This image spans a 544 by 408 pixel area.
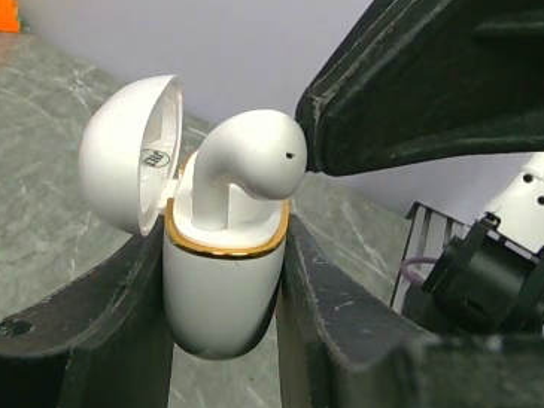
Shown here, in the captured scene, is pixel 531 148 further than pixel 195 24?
No

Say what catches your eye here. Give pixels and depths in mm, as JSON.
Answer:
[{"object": "open white case", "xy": [219, 307], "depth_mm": 105}]

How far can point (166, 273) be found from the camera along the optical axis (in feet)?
0.368

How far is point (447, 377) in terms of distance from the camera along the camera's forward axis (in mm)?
35

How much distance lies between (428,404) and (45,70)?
31.39 inches

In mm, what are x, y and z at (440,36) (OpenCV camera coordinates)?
(28, -28, 95)

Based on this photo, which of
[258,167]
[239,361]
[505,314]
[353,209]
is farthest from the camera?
[353,209]

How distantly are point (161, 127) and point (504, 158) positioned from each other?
2.246ft

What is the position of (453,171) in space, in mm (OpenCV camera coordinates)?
(235, -42, 760)

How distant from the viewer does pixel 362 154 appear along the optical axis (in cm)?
10.2

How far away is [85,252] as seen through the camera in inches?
19.78

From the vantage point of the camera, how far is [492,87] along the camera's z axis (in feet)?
0.352

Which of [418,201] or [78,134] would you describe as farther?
[418,201]

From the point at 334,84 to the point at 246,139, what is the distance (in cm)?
1.8

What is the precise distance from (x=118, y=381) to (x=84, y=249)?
449 millimetres

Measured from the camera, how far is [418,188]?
2.576 ft

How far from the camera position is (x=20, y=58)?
75.2cm

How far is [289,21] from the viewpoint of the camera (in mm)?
735
